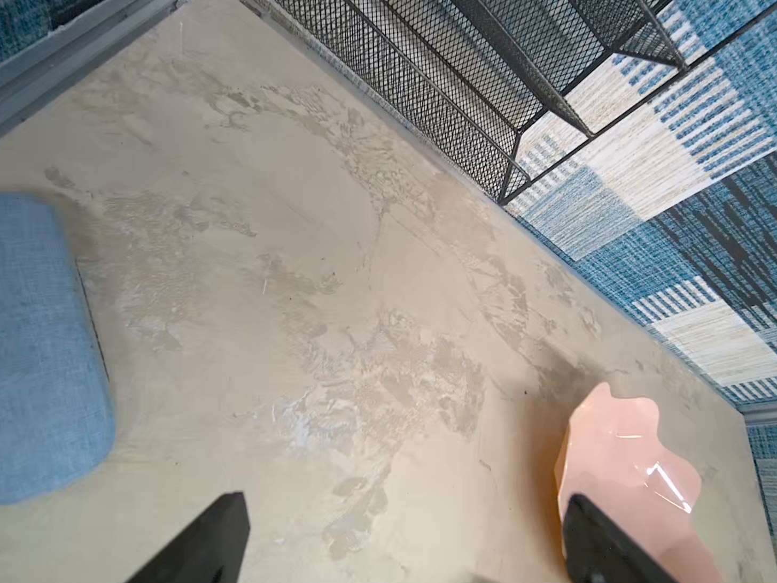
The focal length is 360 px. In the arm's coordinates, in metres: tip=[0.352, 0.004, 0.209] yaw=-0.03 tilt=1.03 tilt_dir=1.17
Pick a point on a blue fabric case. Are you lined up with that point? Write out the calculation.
Blue fabric case: at (10, 344)
Where the gripper would land if lowered straight down: (251, 510)
Offset right in the picture ≈ -0.135 m
Offset up in the picture ≈ 0.071 m
Picture right, in the arm's axes = (cos(yaw), sin(yaw)) = (cos(-0.03), sin(-0.03)) = (1.000, -0.030)
Picture up, in the arm's axes = (-sin(yaw), cos(yaw)) = (0.030, 1.000)
Move = offset right · picture right + offset up · picture up = -0.135 · (1.000, -0.030) + 0.071 · (0.030, 1.000) = (-0.133, 0.075) m
Target = tip + move = (0.352, 0.004) + (-0.133, 0.075) = (0.219, 0.079) m
Distance to move = √((-0.133)² + 0.075²) = 0.153 m
Lined up (within 0.02 m)? 0.153 ≥ 0.02, so no
